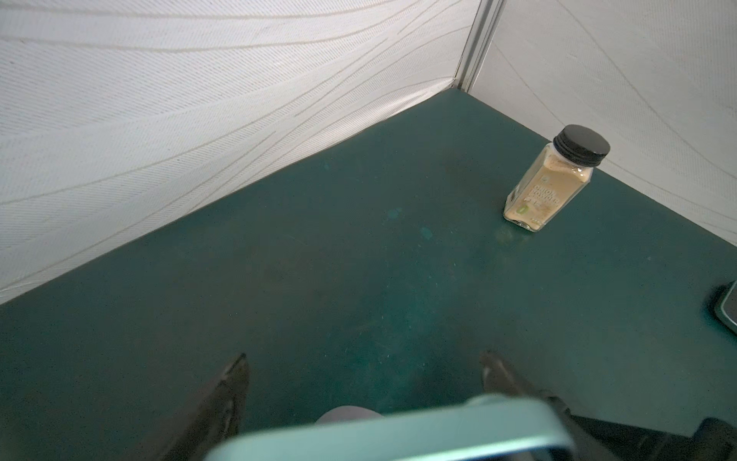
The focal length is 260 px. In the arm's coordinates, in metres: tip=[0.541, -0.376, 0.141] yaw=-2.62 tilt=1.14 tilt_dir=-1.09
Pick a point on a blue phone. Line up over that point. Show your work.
Blue phone: at (398, 435)
Where the gripper would land: (347, 408)
Offset right in the image ≈ 0.002 m
Offset up in the image ≈ -0.018 m
Image right, in the arm's axes = (cos(yaw), sin(yaw)) = (cos(-2.62), sin(-2.62)) = (-0.867, -0.498)
Image up, in the arm's axes = (-sin(yaw), cos(yaw)) = (0.498, -0.867)
Move = offset right * image right + offset up * image up = 0.002 * (-0.867, -0.498) + (-0.018) * (0.498, -0.867) = (-0.011, 0.015) m
Target = tip + move = (0.541, -0.376) + (-0.011, 0.015) = (0.530, -0.361) m
Length of the move = sqrt((-0.011)^2 + 0.015^2) = 0.019 m
Lined up before the move (within 0.02 m)? 0.019 < 0.02, so yes
